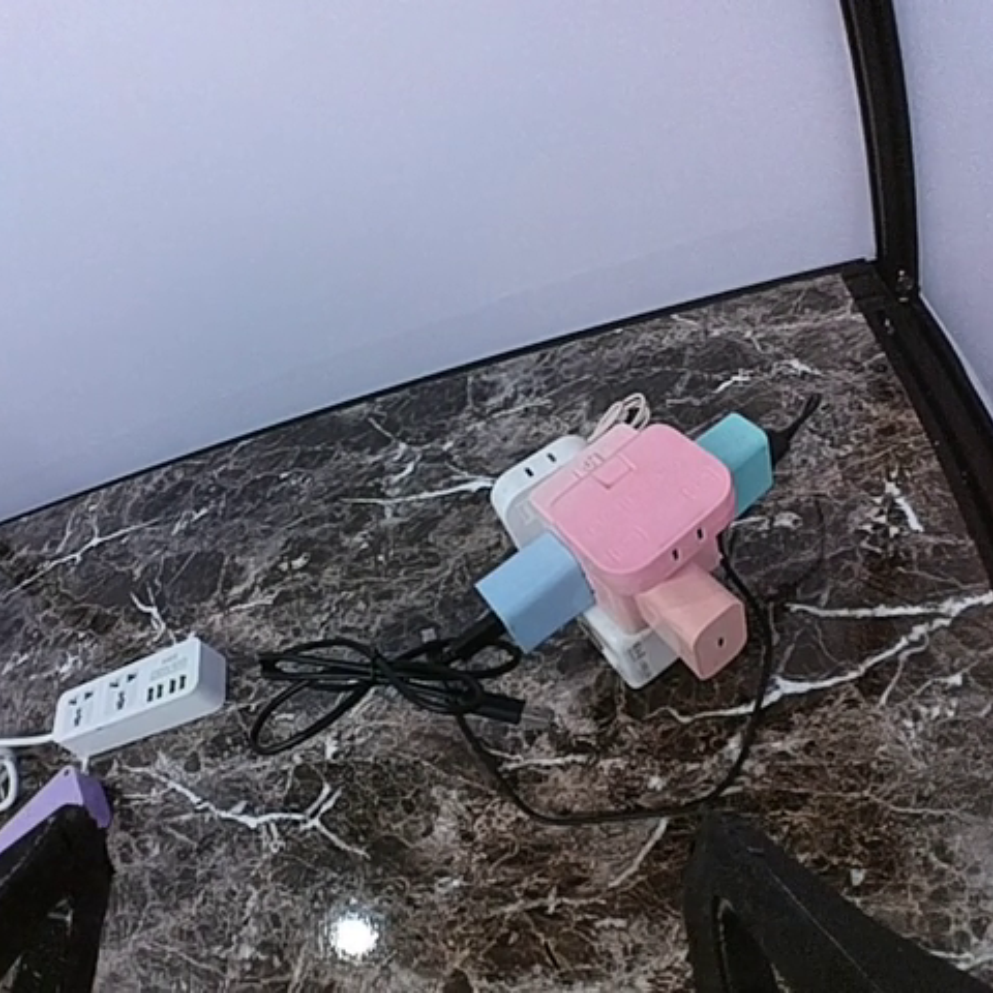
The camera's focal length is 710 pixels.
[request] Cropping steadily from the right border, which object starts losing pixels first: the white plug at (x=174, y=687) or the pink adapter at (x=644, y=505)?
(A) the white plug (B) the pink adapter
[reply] B
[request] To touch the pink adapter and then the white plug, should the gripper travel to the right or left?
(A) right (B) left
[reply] B
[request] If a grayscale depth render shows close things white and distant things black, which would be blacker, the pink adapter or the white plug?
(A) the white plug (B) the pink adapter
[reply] A
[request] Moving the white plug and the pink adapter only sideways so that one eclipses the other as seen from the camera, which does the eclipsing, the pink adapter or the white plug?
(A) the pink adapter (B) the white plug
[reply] A
